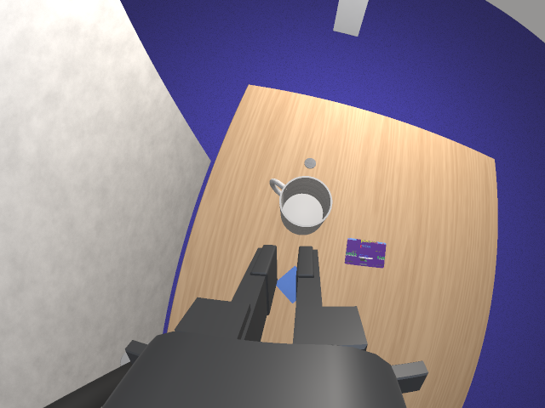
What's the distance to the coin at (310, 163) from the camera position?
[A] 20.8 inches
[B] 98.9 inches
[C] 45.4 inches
[A] 20.8 inches
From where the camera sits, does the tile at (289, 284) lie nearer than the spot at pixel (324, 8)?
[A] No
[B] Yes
[B] Yes
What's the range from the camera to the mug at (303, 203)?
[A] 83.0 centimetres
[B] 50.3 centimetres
[B] 50.3 centimetres
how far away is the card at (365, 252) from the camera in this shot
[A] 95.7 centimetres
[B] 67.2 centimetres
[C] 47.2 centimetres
[C] 47.2 centimetres
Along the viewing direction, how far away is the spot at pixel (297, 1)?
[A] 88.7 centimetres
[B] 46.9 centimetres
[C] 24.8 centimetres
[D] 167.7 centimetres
[D] 167.7 centimetres
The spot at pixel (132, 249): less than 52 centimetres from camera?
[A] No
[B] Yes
[A] No
